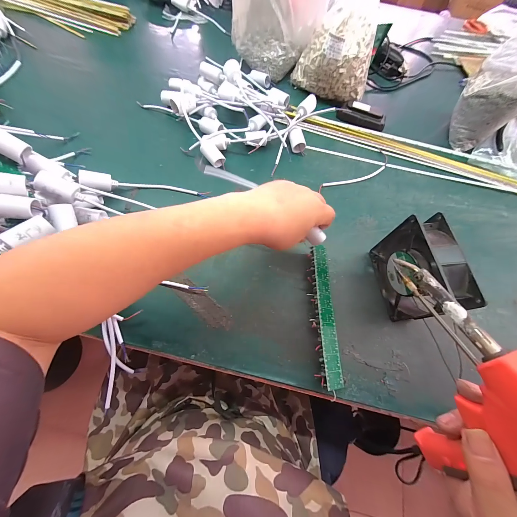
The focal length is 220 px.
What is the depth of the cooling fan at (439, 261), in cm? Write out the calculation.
Edges: (399, 224), (430, 316)
Real size ≈ 13.5 cm
Size in pixels = √((430 - 399)² + (316 - 224)²) = 97 px
Depth = focal length · real size / size in pixels = 220 · 13.5 / 97 = 30.6 cm
